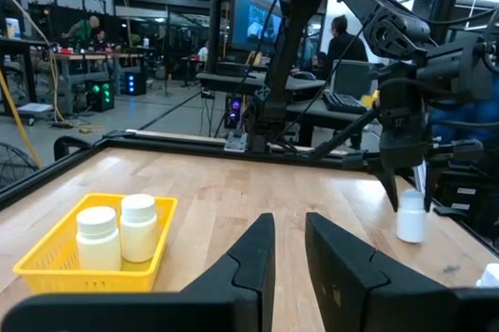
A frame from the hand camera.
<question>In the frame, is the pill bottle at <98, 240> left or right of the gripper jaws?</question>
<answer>left</answer>
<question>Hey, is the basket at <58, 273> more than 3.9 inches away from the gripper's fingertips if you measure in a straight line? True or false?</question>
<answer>true</answer>
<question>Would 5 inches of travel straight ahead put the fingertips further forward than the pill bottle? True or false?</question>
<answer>false</answer>
